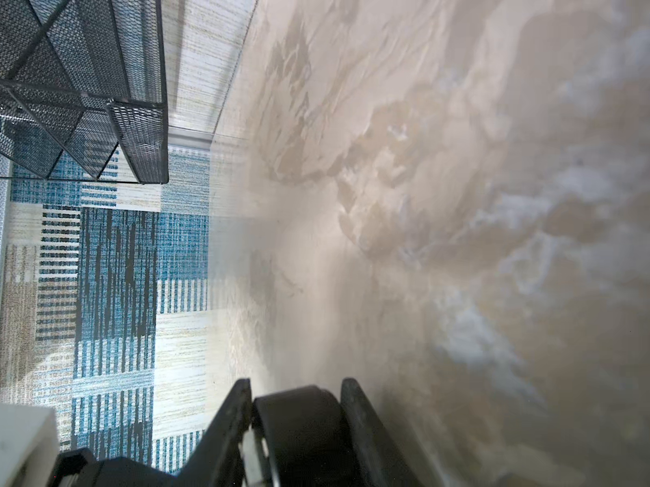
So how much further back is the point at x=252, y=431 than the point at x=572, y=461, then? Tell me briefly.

It's 2.5 centimeters farther away.

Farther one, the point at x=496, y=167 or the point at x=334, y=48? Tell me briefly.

It would be the point at x=334, y=48.

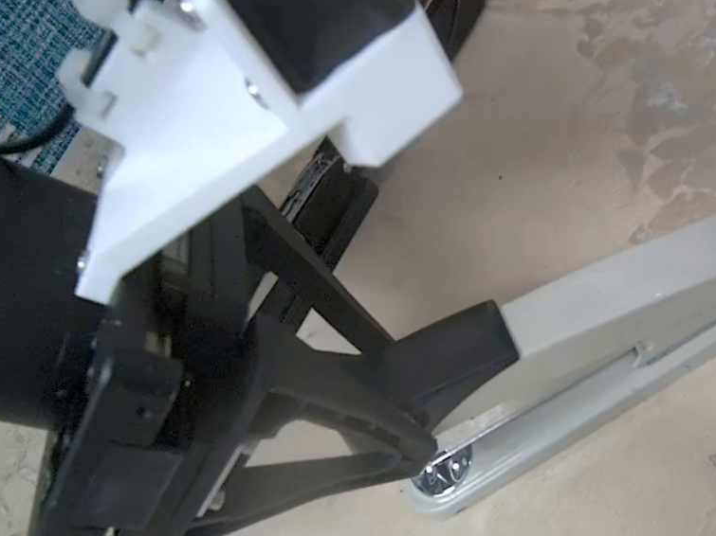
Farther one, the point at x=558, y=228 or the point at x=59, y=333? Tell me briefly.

It would be the point at x=558, y=228.

